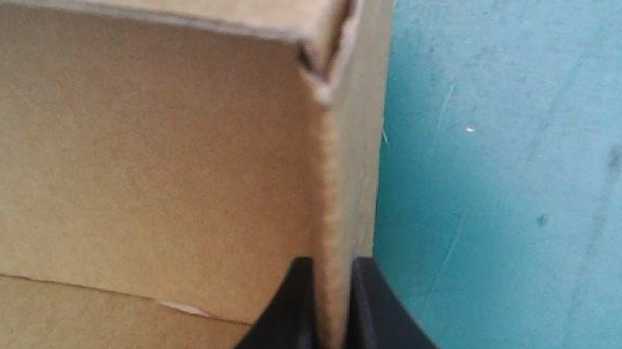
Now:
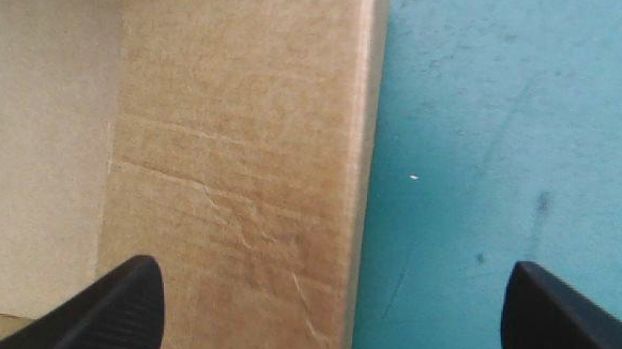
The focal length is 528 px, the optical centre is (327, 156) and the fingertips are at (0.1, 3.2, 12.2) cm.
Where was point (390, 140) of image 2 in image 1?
[446, 92]
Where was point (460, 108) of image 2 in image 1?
[525, 53]
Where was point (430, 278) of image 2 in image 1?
[483, 244]
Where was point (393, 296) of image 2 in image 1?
[439, 263]
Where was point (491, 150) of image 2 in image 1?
[558, 99]
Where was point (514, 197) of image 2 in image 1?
[582, 152]
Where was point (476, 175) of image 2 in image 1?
[540, 126]
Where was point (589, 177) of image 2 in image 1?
out of view
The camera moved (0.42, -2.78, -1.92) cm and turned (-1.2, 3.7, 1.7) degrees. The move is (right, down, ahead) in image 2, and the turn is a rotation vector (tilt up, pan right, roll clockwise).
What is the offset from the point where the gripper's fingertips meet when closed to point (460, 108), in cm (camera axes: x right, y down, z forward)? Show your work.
Match in image 1: (525, 53)
Lens distortion: small
Corrected for the turn = (525, 53) rotated by (1.2, -3.7, -1.7) degrees = (485, 39)
Disparity in y = 39 - 108 = -69 px
Pixels from centre = 39 - 156 = -117 px
Depth = (focal length × move down - pixels from centre × move ahead) / disparity = (528 × (-2.78) - (-117) × (-1.92)) / (-69) = (-1467.84 - 224.64) / (-69) = -1692.48 / (-69) = 24.5 cm
Right of the camera = (x - centre x) × depth / focal length = (460 - 327) × 24.5 / 528 = 6.2 cm
Down from the camera = (y - centre y) × depth / focal length = (108 - 156) × 24.5 / 528 = -2.2 cm
From the fingertips = (right, down, depth) - fingertips = (6.2, -2.2, 24.5) - (0.1, 3.2, 12.2) = (6.1, -5.4, 12.3) cm
If I closed now, would that point be between the fingertips? no
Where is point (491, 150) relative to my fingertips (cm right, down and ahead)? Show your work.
Match in image 1: (558, 99)
Lens distortion: small
Corrected for the turn = (558, 99) rotated by (1.2, -3.7, -1.7) degrees = (517, 83)
Disparity in y = 83 - 150 = -67 px
Pixels from centre = 83 - 156 = -73 px
Depth = (focal length × move down - pixels from centre × move ahead) / disparity = (528 × (-2.78) - (-73) × (-1.92)) / (-67) = (-1467.84 - 140.16) / (-67) = -1608 / (-67) = 24.0 cm
Right of the camera = (x - centre x) × depth / focal length = (491 - 327) × 24.0 / 528 = 7.5 cm
Down from the camera = (y - centre y) × depth / focal length = (150 - 156) × 24.0 / 528 = -0.3 cm
From the fingertips = (right, down, depth) - fingertips = (7.5, -0.3, 24.0) - (0.1, 3.2, 12.2) = (7.4, -3.5, 11.8) cm
If I closed now, would that point be between the fingertips? no
